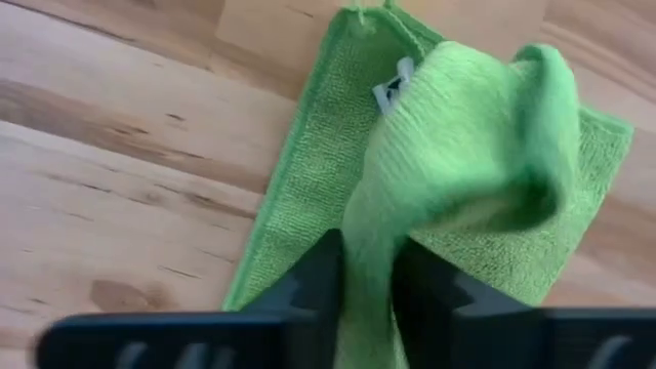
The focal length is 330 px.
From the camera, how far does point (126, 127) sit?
13.8 centimetres

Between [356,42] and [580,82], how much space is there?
0.381 feet

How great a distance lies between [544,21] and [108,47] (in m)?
0.19

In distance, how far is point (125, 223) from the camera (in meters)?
0.14

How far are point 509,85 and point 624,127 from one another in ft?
0.34

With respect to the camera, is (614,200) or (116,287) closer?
(116,287)

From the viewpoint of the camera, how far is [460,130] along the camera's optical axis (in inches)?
4.03

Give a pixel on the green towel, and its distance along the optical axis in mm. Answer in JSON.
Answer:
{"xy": [482, 154], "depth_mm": 105}

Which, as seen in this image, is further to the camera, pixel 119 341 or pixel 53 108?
pixel 53 108

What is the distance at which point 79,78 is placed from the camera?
13.3cm

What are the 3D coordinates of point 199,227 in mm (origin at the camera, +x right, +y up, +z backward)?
(-60, -18, -150)

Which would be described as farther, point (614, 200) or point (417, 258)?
point (614, 200)

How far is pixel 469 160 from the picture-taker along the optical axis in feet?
0.34

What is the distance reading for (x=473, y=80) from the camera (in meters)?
0.10

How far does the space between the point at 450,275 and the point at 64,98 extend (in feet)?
0.52

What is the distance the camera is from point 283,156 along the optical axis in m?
0.15

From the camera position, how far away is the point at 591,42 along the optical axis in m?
0.16

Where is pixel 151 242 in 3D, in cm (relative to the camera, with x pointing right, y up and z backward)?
(-8.1, -2.5, -14.8)
